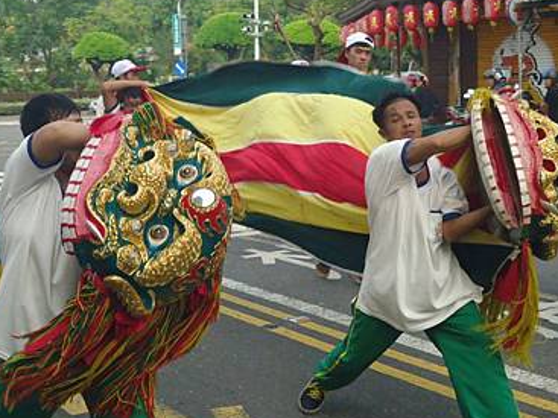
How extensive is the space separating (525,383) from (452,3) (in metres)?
13.3

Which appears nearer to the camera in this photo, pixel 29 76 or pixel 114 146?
pixel 114 146

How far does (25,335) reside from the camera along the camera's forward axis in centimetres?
313

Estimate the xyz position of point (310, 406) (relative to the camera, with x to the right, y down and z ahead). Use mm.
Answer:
(157, 979, 4706)

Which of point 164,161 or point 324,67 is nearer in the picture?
point 164,161

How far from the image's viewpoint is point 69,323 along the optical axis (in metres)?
2.96

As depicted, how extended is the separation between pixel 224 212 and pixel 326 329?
3.62 metres

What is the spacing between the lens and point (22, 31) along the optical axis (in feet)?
186

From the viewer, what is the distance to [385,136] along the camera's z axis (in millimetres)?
4347

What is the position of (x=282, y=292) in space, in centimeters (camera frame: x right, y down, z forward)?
(2, 65, 739)

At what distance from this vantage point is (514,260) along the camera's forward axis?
407 cm

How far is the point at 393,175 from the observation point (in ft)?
13.2

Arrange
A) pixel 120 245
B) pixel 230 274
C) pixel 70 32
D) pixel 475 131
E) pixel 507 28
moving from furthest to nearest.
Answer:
pixel 70 32 → pixel 507 28 → pixel 230 274 → pixel 475 131 → pixel 120 245

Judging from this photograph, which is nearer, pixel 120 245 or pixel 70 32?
pixel 120 245

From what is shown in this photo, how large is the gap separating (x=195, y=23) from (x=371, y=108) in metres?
59.5

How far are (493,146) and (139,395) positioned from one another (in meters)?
1.63

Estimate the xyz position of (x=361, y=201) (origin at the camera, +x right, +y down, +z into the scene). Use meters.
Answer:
(0.43, -0.04, 4.99)

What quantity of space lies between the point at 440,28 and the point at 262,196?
636 inches

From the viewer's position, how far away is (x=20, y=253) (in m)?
3.17

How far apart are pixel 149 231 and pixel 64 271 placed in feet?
1.73

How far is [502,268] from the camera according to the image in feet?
13.5

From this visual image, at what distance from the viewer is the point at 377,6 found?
759 inches

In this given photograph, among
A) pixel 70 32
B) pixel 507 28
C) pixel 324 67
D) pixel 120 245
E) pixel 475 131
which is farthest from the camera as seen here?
pixel 70 32
